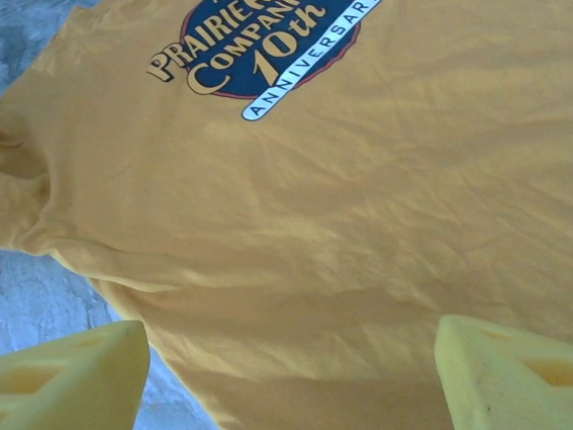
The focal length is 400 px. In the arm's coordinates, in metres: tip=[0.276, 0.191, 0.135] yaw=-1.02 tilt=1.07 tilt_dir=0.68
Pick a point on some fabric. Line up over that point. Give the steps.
Fabric: pixel (296, 197)
Going straight down, the gripper lands at: (347, 397)
Gap right in the image ≈ -0.021 m
Gap up in the image ≈ 0.114 m
Image right, in the arm's axes = (cos(yaw), sin(yaw)) = (cos(-1.02), sin(-1.02)) = (0.523, -0.852)
Image up, in the arm's axes = (-sin(yaw), cos(yaw)) = (0.852, 0.523)
Move = gap right × image right + gap up × image up = -0.021 × (0.523, -0.852) + 0.114 × (0.852, 0.523) = (0.086, 0.078) m
Goal = tip + move = (0.276, 0.191) + (0.086, 0.078) = (0.362, 0.269) m
Length of the move = √(0.086² + 0.078²) = 0.116 m
Lined up to begin with (within 0.02 m)? 0.116 ≥ 0.02, so no
